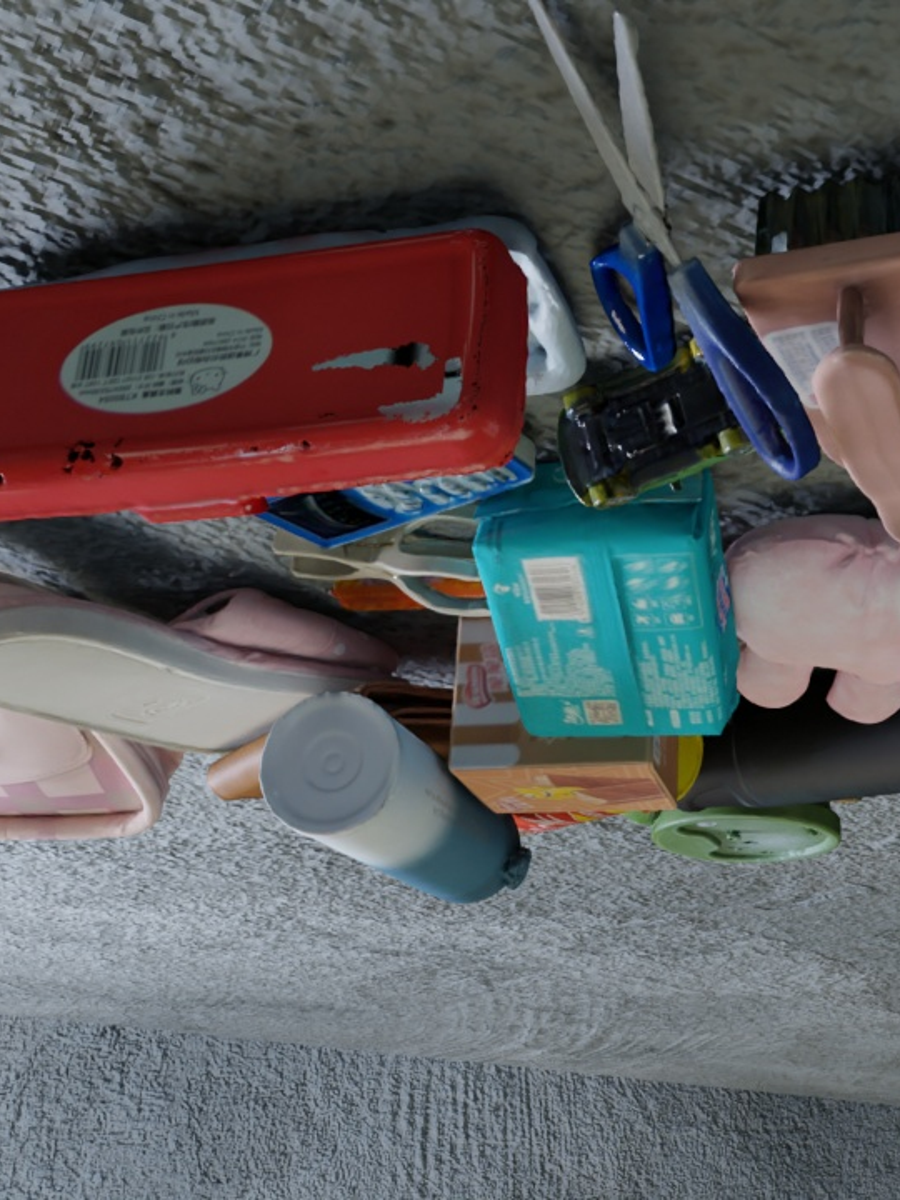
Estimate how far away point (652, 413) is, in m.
0.509
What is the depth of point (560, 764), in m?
0.689
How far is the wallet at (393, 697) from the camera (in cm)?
79.2
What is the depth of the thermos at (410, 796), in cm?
74.2
